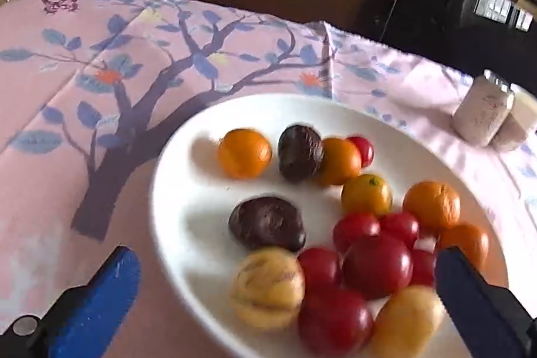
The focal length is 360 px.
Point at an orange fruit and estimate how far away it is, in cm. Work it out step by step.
Position in the image: (245, 152)
Edges: (216, 154), (272, 154)
Apparent size = 272 − 216 = 56 px
Actual size ≈ 3.8 cm
Distance = focal length × actual size ÷ apparent size = 360 × 3.8 ÷ 56 = 24.4 cm
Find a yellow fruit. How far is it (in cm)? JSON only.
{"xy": [409, 324], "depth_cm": 15.8}
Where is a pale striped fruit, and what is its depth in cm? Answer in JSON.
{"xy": [268, 287], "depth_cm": 15.5}
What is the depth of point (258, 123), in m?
0.286
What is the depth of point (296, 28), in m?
0.515
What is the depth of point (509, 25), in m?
1.085
